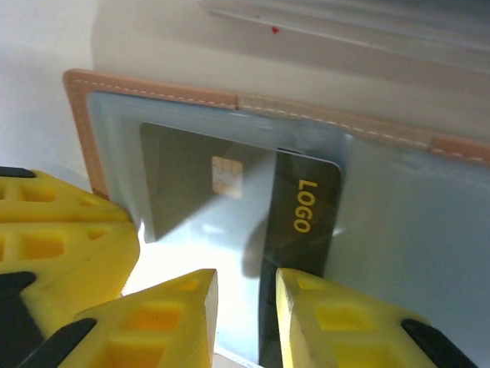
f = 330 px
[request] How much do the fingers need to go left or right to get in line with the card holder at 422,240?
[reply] 0.039 meters to the right
